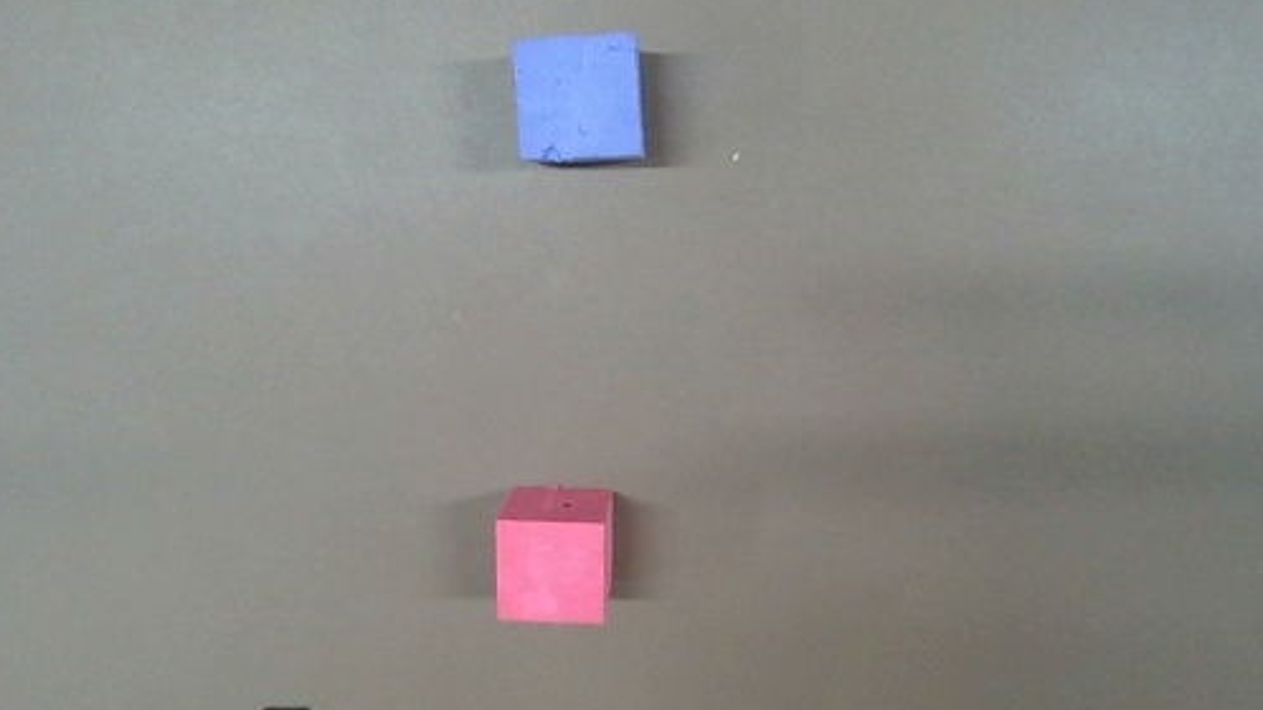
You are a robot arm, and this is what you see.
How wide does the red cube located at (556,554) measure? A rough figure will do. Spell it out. seven centimetres
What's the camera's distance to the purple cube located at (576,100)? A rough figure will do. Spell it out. forty-nine centimetres
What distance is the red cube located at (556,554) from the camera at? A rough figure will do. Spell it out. fifty-four centimetres
